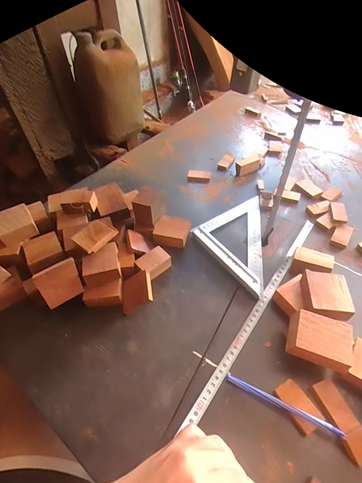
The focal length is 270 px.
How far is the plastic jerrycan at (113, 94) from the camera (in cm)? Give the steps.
Opposite edges: (101, 30), (114, 145)
Actual span ~ 35.9 cm
Apparent span = sqrt((114 - 101)**2 + (145 - 30)**2) = 116 px
Depth = focal length * actual span / apparent span = 270 * 35.9 / 116 = 83.6 cm
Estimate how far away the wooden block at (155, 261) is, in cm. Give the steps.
Opposite edges: (138, 269), (165, 250)
Actual span ~ 5.8 cm
Apparent span = sqrt((165 - 138)**2 + (269 - 250)**2) = 33 px
Depth = focal length * actual span / apparent span = 270 * 5.8 / 33 = 47.5 cm
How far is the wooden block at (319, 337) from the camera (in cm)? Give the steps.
Opposite edges: (287, 330), (353, 351)
Actual span ~ 8.8 cm
Apparent span = sqrt((353 - 287)**2 + (351 - 330)**2) = 69 px
Depth = focal length * actual span / apparent span = 270 * 8.8 / 69 = 34.4 cm
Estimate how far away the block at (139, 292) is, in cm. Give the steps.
Opposite edges: (144, 270), (125, 314)
Actual span ~ 7.8 cm
Apparent span = sqrt((144 - 125)**2 + (314 - 270)**2) = 48 px
Depth = focal length * actual span / apparent span = 270 * 7.8 / 48 = 43.9 cm
